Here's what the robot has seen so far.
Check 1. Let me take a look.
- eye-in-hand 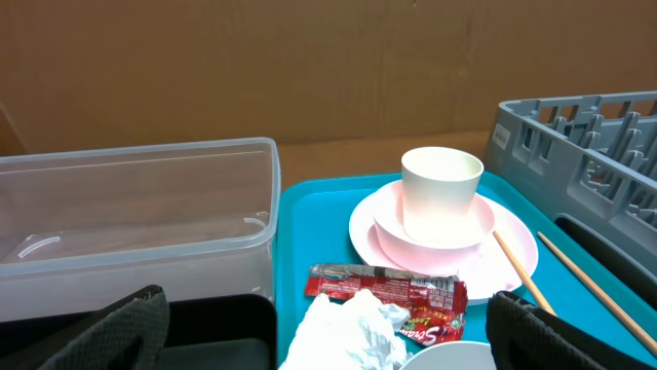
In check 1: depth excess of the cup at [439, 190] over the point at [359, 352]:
3 inches
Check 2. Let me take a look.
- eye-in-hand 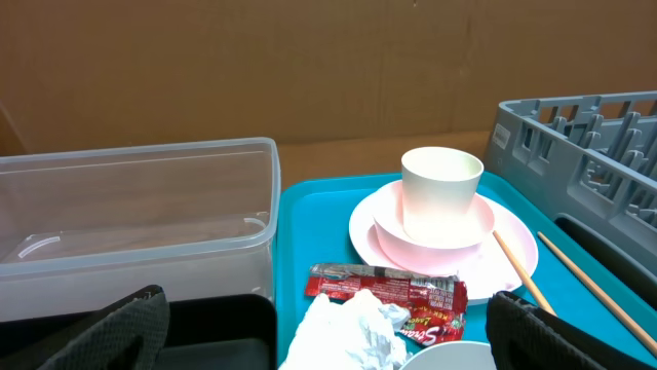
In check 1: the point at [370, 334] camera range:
9 inches
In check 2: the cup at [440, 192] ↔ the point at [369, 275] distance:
4 inches
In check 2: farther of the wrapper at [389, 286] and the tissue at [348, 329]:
The wrapper
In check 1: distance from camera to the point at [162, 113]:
23 inches
